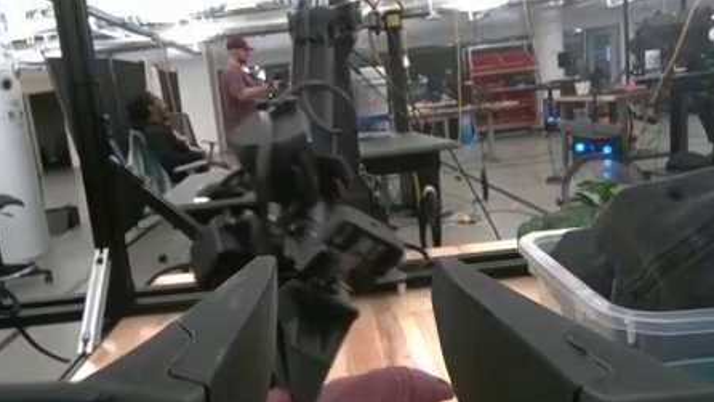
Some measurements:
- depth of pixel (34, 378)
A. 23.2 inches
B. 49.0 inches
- A
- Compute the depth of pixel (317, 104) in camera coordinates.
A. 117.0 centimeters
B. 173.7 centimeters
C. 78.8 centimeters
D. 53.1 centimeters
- D
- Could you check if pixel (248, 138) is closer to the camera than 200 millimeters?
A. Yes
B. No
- B
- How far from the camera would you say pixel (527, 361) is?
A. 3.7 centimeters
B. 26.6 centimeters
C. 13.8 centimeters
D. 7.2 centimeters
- D
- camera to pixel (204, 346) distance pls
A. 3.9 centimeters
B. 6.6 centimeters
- B
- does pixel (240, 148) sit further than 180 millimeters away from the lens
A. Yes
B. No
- A
